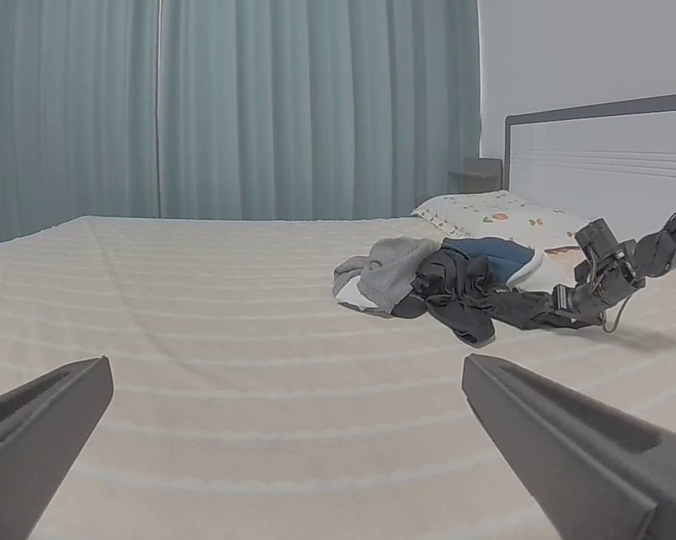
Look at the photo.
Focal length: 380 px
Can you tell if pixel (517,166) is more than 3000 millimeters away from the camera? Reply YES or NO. NO
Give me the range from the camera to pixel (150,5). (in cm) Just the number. 148.4
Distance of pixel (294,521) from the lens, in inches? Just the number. 12.7
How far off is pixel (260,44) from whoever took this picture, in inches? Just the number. 64.4
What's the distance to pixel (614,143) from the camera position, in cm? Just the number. 102.6
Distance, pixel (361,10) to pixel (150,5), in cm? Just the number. 110.8
